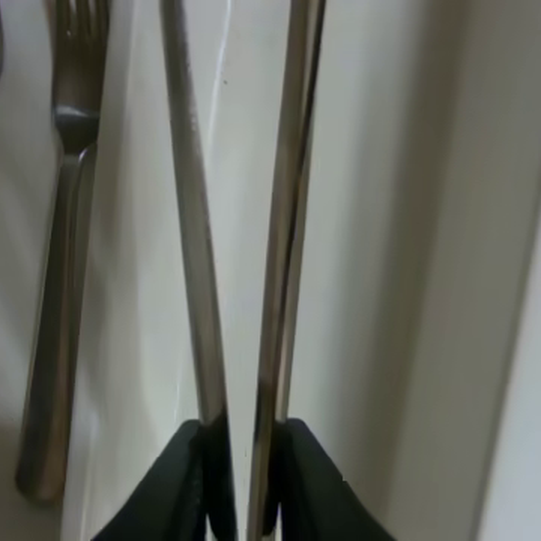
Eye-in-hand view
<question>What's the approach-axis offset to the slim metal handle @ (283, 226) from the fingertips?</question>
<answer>Counting only the direction the gripper points, the slim metal handle @ (283, 226) is ahead of the jaw tips by 7.5 cm.</answer>
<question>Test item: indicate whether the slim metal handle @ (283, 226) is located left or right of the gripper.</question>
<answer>In this image, the slim metal handle @ (283, 226) sits on the gripper's right.</answer>
